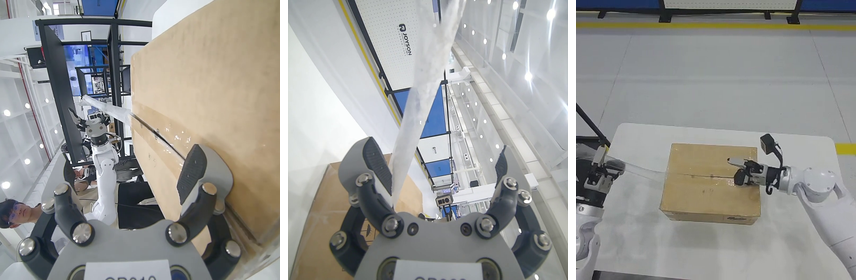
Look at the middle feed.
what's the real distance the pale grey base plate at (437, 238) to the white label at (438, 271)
1 centimetre

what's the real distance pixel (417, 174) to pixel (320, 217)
368 centimetres

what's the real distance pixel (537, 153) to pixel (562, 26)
461 centimetres

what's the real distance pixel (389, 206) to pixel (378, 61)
243 centimetres

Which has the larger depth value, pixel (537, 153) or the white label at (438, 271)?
pixel (537, 153)

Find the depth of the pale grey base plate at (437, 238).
6 centimetres

